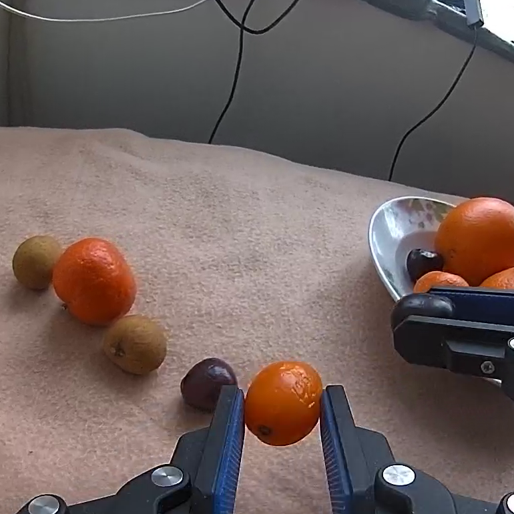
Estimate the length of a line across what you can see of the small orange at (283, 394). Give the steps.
Real size ≈ 2.6 cm
Endpoints: (283, 361), (283, 445)
Size in the image = 445 - 361 = 84 px
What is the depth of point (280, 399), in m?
0.116
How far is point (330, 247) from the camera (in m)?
0.274
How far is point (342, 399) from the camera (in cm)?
11.3
